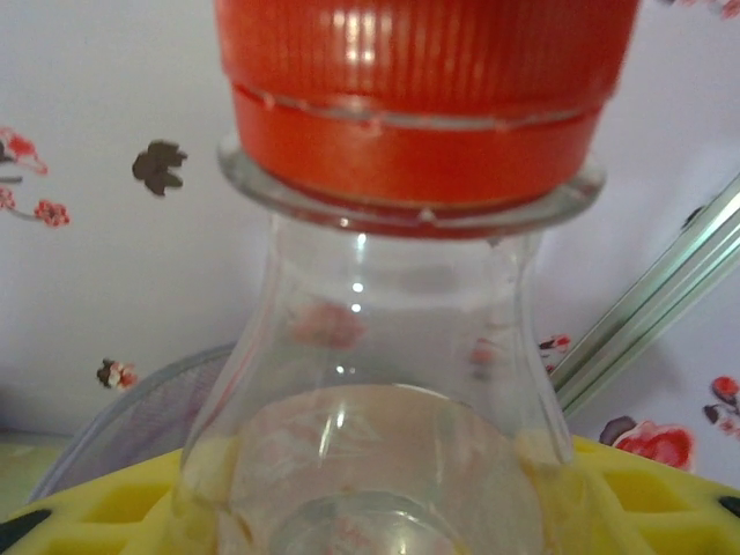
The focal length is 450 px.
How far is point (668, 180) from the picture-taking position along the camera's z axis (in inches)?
13.41

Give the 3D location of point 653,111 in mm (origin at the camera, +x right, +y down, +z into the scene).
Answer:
(192, -114, 305)

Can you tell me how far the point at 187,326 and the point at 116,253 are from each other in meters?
0.088

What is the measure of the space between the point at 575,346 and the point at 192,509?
18.18 inches

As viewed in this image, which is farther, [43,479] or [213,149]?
[213,149]

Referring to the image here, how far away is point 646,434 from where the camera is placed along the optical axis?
1.327 ft

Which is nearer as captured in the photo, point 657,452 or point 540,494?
point 540,494

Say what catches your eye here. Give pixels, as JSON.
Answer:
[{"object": "clear plastic bottle", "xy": [382, 348]}, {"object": "red cap", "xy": [422, 94]}]

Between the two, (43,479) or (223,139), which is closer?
(43,479)

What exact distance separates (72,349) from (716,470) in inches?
21.36

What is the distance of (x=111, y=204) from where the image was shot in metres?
0.313

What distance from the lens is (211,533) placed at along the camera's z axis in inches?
2.93

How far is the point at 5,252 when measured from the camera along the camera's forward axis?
328 mm

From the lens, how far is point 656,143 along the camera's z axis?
0.321 metres

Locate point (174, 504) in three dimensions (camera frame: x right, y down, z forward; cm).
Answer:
(-2.9, 3.3, 6.5)

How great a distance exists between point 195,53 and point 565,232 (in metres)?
0.297

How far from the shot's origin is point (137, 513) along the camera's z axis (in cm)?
7.2

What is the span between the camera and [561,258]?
0.385 metres
